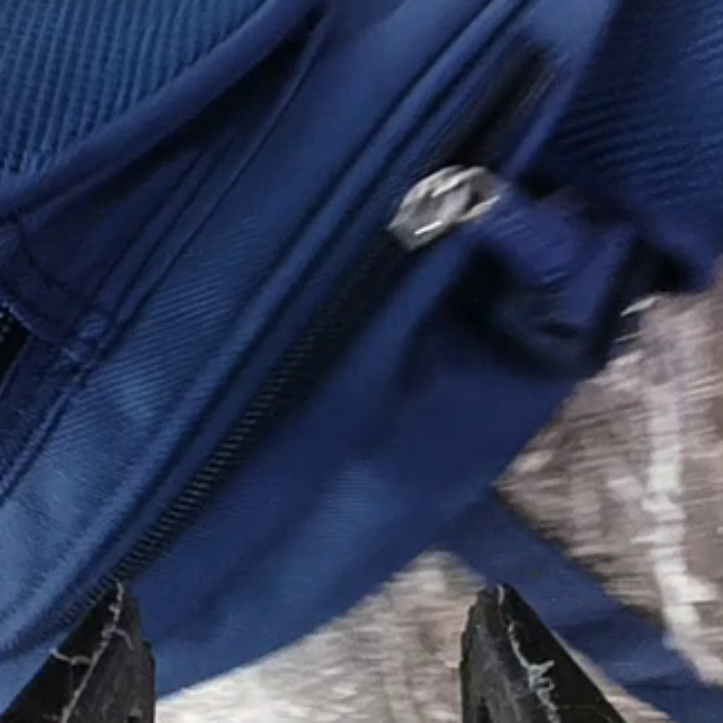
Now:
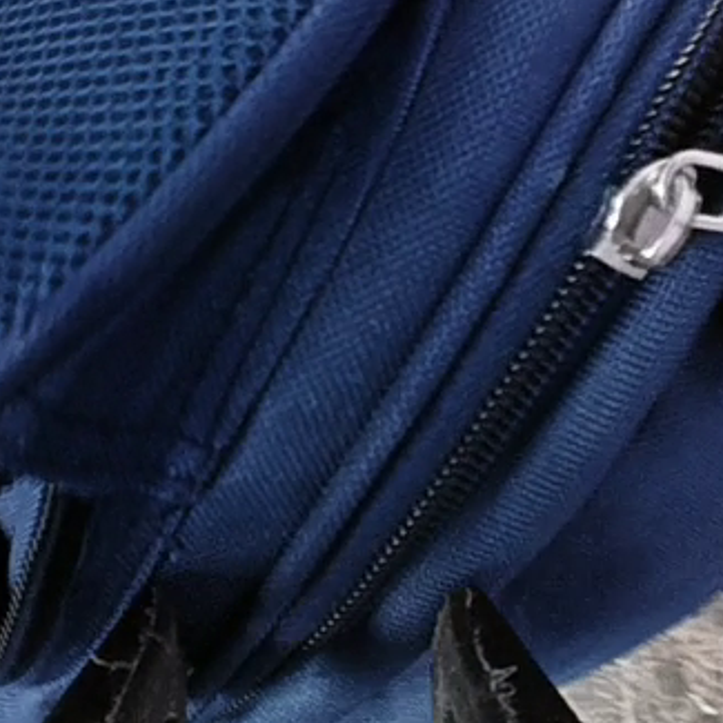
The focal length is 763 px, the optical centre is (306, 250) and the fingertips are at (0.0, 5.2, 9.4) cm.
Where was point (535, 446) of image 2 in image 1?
[331, 372]
